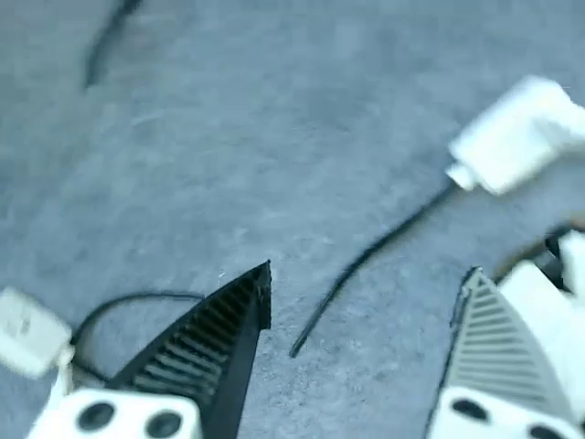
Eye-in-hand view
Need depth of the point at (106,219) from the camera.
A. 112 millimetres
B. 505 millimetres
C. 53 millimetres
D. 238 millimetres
D
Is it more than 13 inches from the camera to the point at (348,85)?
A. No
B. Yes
A
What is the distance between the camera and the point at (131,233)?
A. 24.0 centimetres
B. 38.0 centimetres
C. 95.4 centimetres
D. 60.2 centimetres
A
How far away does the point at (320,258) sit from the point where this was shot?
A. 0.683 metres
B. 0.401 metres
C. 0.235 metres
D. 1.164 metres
C
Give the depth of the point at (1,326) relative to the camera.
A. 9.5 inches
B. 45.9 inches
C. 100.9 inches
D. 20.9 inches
A
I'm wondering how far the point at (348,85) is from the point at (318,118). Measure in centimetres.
2.1 centimetres
